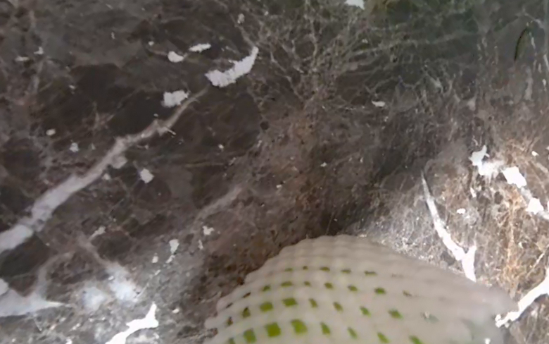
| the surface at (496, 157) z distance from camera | 21.6 cm |
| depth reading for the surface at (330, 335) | 12.9 cm |
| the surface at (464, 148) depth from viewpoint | 21.1 cm |
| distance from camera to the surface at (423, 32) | 20.6 cm |
